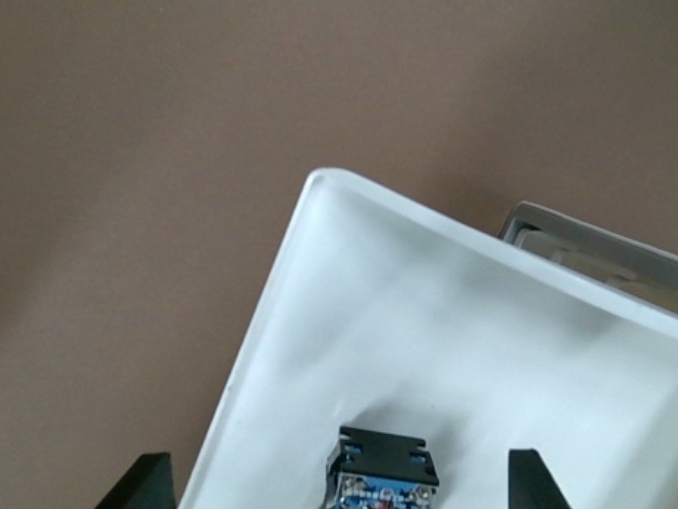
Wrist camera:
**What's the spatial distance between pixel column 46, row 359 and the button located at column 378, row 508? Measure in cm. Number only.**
32.5

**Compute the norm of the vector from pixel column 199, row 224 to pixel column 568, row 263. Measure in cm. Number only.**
24.4

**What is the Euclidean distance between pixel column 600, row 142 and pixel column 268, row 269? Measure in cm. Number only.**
25.4

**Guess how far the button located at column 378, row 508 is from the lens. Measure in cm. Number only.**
18.6

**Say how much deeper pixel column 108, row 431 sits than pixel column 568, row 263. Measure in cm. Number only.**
13.5

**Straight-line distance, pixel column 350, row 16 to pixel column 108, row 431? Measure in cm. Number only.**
34.5

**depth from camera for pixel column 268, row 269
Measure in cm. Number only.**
41.2

